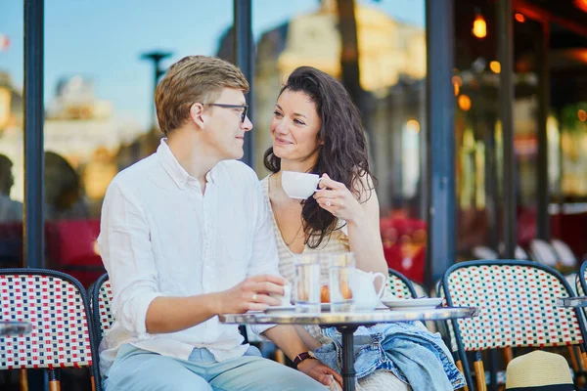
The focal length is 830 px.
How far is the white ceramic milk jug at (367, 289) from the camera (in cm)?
207.2
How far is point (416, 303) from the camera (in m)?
2.131
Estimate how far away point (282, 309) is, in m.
2.082
